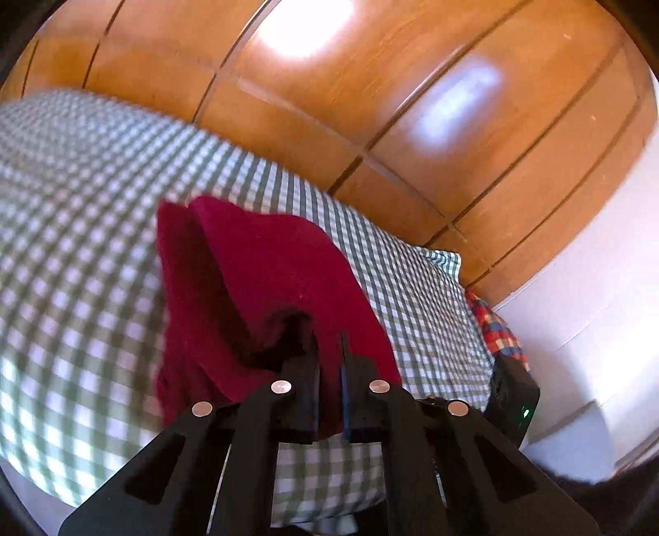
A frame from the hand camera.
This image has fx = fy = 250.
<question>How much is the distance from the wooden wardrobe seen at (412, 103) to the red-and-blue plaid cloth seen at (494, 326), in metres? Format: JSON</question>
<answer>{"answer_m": 0.72}</answer>
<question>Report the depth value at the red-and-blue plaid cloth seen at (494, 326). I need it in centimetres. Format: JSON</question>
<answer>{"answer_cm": 70}</answer>
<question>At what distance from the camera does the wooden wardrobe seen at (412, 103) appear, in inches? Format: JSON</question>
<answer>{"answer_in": 19}</answer>
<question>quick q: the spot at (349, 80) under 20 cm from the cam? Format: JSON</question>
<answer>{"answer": false}</answer>
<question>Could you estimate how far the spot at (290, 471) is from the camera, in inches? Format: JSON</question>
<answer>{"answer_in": 6}</answer>
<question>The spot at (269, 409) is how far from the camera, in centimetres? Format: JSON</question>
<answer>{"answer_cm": 6}</answer>
